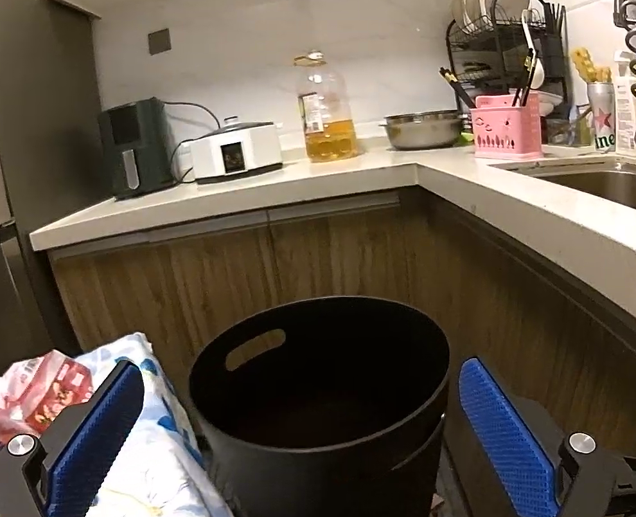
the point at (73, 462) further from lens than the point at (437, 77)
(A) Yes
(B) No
(B) No

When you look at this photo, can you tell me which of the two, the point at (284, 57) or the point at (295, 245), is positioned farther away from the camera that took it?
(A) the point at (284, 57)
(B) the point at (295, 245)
(A) the point at (284, 57)

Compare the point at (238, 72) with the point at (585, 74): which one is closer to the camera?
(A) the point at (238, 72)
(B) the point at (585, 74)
(B) the point at (585, 74)

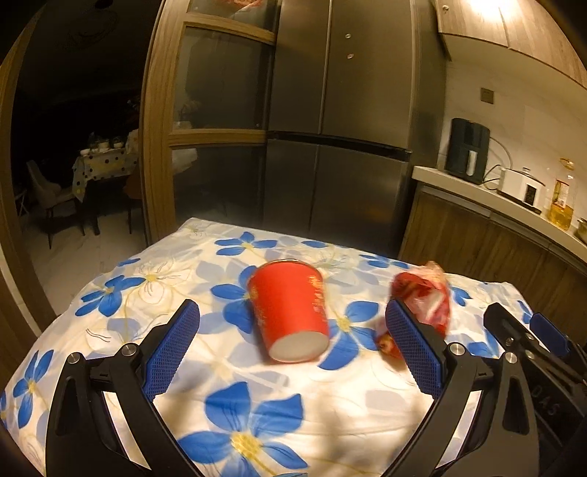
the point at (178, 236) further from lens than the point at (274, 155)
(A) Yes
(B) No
(B) No

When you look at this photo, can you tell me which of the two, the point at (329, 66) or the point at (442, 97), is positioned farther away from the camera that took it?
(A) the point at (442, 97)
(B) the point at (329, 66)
(A) the point at (442, 97)

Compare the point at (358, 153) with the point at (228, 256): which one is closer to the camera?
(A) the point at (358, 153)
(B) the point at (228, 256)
(B) the point at (228, 256)

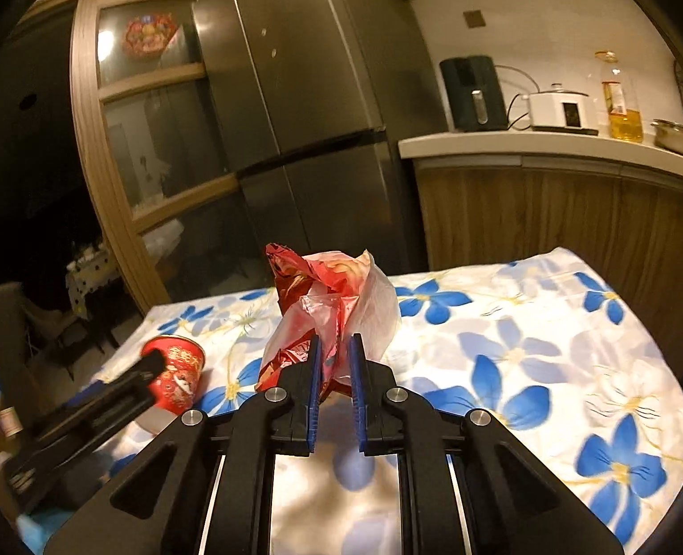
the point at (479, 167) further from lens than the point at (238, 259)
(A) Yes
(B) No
(B) No

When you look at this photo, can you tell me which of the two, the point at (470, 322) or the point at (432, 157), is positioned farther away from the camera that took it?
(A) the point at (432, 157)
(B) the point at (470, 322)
(A) the point at (432, 157)

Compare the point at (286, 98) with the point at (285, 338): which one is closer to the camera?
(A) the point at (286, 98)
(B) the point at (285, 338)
(B) the point at (285, 338)

